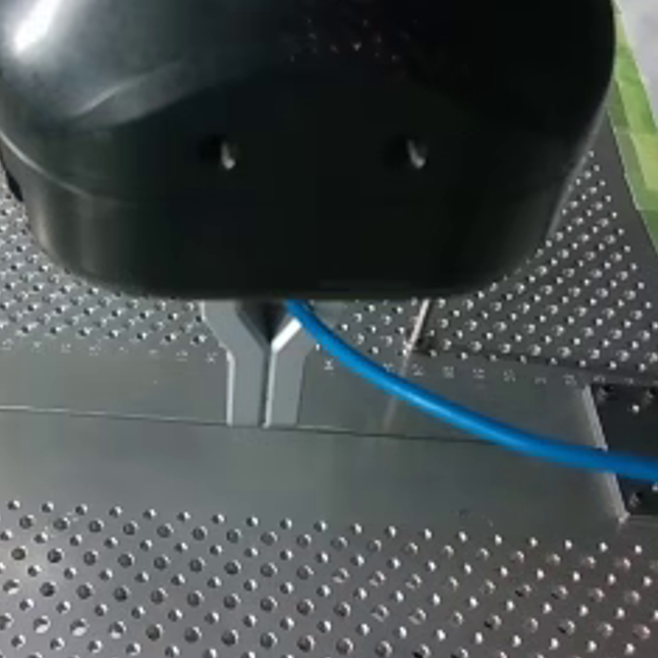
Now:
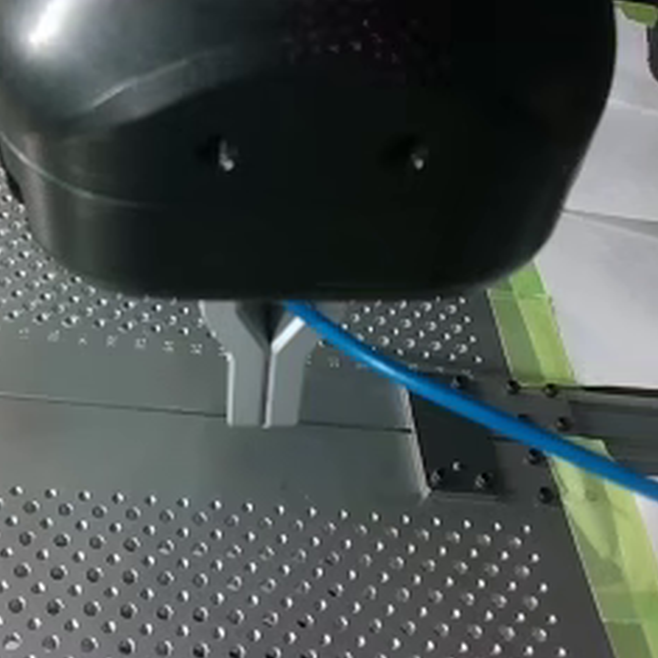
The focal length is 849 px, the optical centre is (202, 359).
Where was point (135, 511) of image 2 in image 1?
[306, 537]
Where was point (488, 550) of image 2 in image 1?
out of view
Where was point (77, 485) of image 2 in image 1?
[244, 511]
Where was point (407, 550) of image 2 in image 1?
[607, 580]
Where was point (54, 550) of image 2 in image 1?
[226, 578]
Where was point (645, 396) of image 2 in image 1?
out of view
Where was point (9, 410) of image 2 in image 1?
[173, 434]
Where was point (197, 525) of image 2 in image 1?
[372, 552]
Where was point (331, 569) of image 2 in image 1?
[523, 601]
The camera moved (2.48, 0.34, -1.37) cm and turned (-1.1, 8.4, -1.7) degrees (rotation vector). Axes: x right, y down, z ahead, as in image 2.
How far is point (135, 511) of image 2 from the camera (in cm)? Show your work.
Match in image 1: (306, 537)
Lens distortion: small
With the camera's turn undone = (306, 537) rotated by (1.1, -8.4, 1.7) degrees = (176, 520)
Disparity in x = 176 - 135 = 41 px
Pixels from centre = 176 - 202 = -26 px
Depth = (focal length * move right - pixels from centre * move ahead) / disparity = (849 * 2.48 - (-26) * (-1.37)) / 41 = (2105.52 - 35.62) / 41 = 2069.9 / 41 = 50.5 cm
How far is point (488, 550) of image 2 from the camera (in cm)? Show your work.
Match in image 1: out of view, so can't triangulate
Estimated depth ~ 52.8 cm
